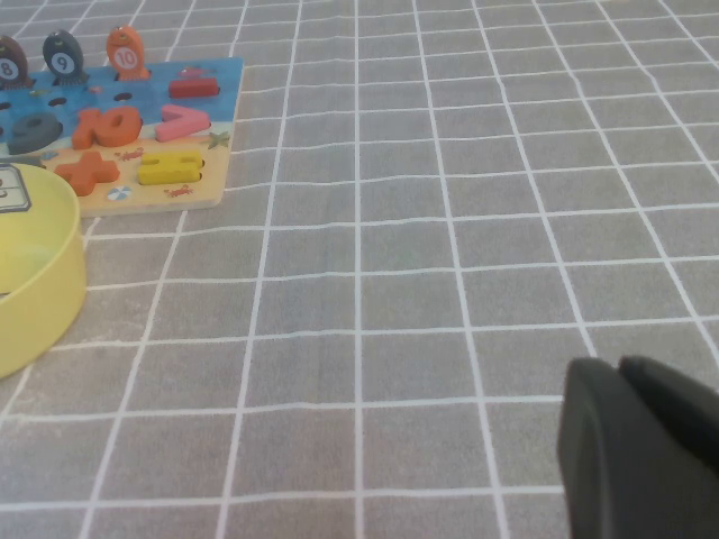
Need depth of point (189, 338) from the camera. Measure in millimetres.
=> I'd say 304 mm.
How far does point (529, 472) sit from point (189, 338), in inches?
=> About 6.1 in.
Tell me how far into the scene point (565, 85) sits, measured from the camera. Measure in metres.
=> About 0.444 m.
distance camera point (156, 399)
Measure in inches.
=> 11.0 in from the camera.
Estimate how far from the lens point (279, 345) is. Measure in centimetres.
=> Looks like 29.7 cm.
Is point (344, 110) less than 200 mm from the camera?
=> No
